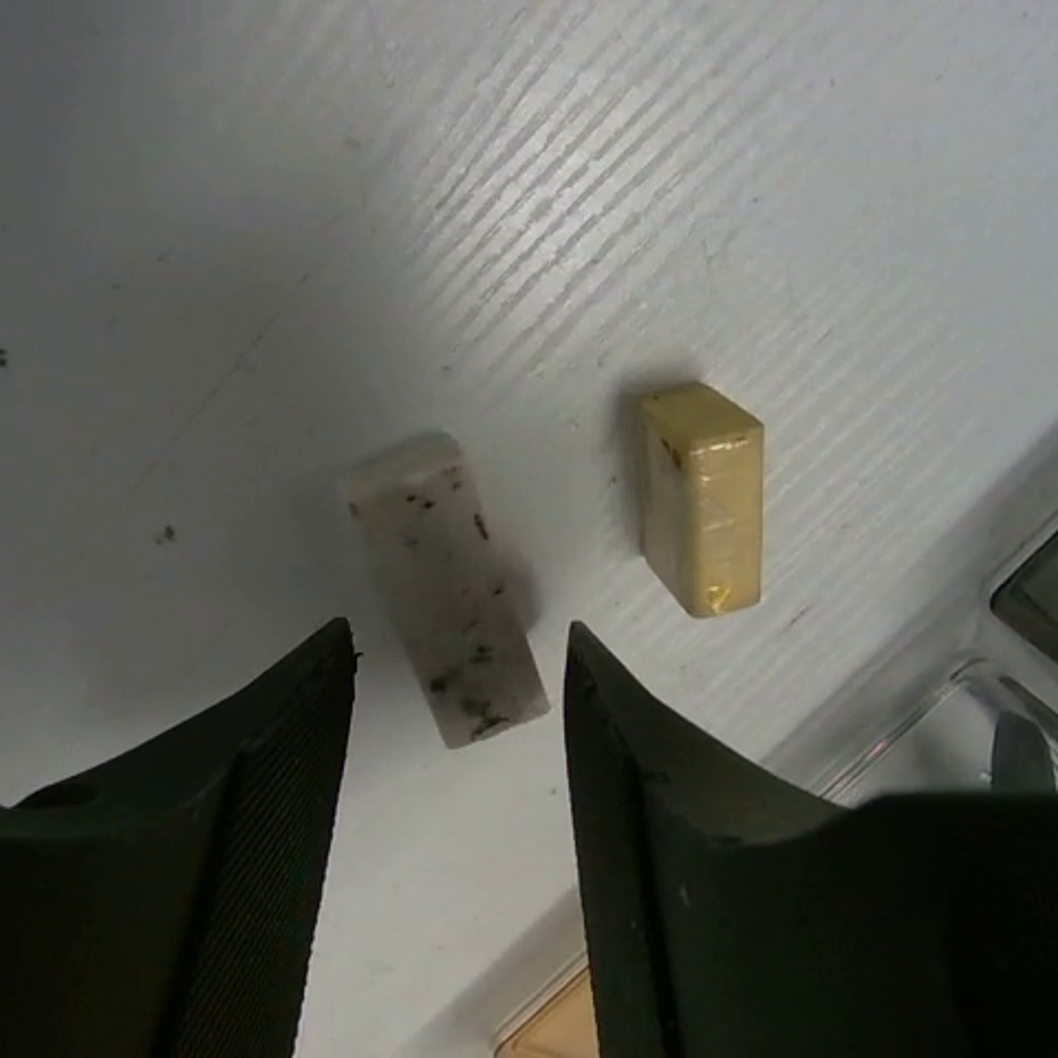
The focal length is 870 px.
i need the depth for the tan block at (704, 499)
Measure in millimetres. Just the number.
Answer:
131
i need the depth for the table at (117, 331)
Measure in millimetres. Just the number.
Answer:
122
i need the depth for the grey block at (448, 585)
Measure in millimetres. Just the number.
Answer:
140
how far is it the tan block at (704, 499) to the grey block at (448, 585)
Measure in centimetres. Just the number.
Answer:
4.2
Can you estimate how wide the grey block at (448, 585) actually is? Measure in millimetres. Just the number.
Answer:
20
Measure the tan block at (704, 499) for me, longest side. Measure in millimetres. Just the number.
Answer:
39
